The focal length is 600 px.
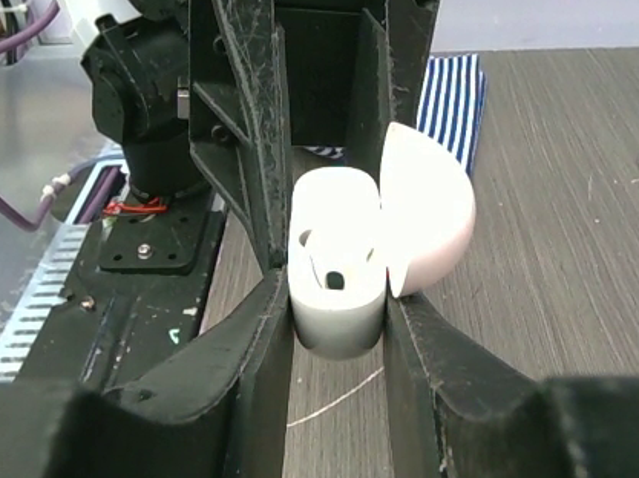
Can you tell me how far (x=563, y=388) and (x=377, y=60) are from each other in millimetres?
147

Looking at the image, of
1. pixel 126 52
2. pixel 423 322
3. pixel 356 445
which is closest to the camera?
pixel 423 322

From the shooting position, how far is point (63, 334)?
0.40 metres

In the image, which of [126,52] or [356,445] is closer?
[356,445]

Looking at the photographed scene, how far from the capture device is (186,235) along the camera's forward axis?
1.492ft

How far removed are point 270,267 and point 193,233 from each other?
0.32 m

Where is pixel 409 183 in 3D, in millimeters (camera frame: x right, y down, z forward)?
(19, -12, 125)

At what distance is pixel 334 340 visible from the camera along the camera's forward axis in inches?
4.87

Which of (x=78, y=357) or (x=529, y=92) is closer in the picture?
(x=78, y=357)

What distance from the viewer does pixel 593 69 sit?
61.5 centimetres

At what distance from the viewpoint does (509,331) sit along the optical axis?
380mm

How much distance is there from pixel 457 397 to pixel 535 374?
313 millimetres

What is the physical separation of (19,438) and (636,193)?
20.20 inches

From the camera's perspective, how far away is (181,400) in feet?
0.23

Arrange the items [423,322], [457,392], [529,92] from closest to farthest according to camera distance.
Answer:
1. [457,392]
2. [423,322]
3. [529,92]

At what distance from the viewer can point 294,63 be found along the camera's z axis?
199 mm

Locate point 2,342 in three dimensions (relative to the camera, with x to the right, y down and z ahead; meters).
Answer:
(-0.206, 0.067, 0.403)

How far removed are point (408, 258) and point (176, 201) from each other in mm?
392

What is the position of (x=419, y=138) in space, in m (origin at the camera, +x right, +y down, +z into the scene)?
(0.023, -0.023, 0.135)

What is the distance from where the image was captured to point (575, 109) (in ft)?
1.84

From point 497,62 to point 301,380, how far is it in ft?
1.44

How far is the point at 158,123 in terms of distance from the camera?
412mm
